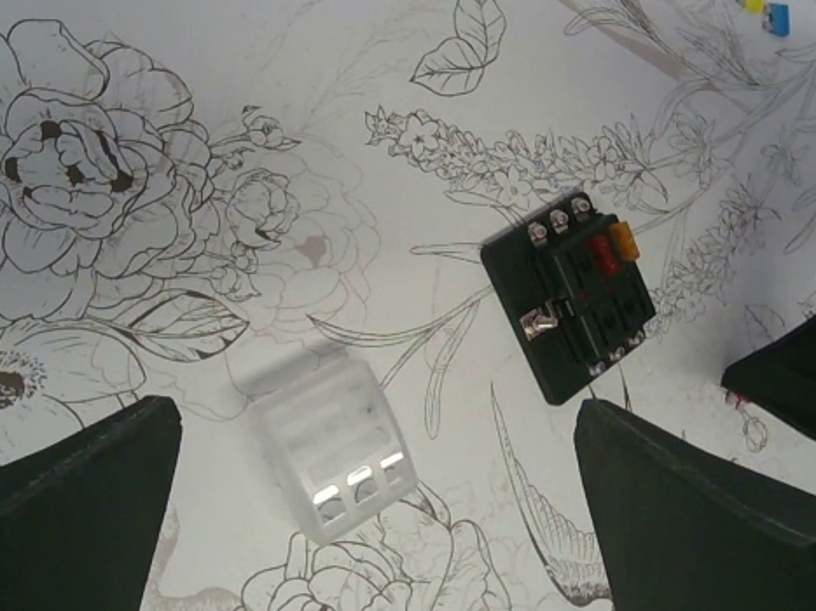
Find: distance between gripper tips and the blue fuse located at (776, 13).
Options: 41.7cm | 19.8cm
41.7cm
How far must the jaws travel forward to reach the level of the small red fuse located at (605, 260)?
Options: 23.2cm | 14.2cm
14.2cm
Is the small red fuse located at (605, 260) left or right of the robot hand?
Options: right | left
right
